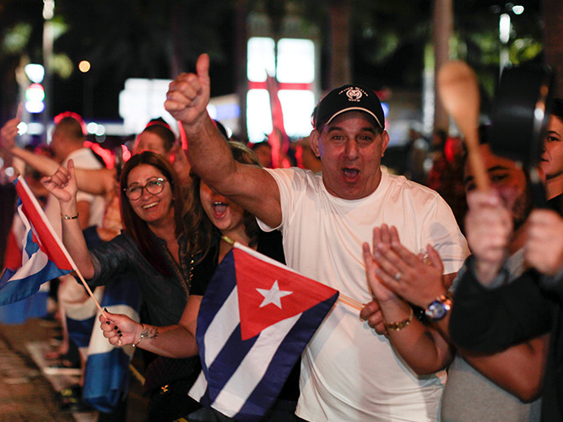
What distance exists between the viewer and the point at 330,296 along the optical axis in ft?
9.56

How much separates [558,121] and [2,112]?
53160 mm

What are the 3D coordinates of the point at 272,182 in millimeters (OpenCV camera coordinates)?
(-40, -119, 3024)

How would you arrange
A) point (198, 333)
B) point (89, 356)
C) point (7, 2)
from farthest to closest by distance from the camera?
point (7, 2) > point (89, 356) > point (198, 333)

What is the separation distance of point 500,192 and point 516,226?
224mm

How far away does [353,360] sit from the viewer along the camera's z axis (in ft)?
9.75

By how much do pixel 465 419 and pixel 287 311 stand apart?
2.90ft

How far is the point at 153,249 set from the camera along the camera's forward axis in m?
4.22

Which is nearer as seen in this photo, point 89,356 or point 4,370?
point 89,356

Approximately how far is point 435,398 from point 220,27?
176ft

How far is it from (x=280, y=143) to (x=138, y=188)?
161 inches

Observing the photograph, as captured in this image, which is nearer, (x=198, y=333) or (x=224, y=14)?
(x=198, y=333)

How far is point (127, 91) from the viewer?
145 ft

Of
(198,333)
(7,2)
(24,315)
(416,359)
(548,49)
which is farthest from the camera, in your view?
(7,2)

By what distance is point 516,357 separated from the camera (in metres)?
2.25

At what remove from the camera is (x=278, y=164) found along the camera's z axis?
7622 millimetres

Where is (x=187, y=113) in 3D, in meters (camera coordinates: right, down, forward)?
(-0.33, -0.35, 2.55)

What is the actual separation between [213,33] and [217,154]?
50165mm

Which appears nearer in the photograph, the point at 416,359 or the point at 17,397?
the point at 416,359

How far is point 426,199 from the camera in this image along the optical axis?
301 cm

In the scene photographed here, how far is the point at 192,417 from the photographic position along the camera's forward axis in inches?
143

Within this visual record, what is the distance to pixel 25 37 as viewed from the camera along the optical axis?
4786 centimetres

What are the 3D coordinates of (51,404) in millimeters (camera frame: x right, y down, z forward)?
(-2001, 1690, 6151)
